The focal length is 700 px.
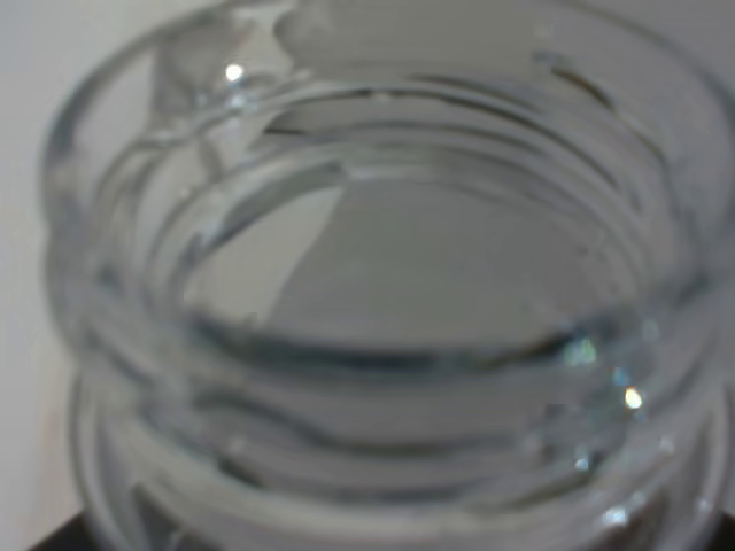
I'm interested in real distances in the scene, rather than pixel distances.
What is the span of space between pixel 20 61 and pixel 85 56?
39mm

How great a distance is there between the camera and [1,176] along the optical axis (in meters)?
0.308

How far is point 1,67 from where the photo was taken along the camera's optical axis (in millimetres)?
285

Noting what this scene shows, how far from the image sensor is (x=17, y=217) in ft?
1.072

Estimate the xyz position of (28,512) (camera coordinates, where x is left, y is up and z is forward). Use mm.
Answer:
(206, -142, 425)

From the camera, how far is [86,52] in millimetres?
325

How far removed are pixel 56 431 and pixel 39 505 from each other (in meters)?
0.053

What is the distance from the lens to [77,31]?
315 mm

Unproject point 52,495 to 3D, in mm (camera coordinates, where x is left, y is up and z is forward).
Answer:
(200, -137, 444)

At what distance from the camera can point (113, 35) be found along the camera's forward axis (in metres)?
0.337

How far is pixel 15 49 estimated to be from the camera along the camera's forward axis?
0.941 feet

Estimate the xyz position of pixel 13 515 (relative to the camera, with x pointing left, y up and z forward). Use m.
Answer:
(0.208, -0.139, 0.411)

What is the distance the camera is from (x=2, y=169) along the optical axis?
307mm

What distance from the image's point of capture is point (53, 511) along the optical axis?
451mm
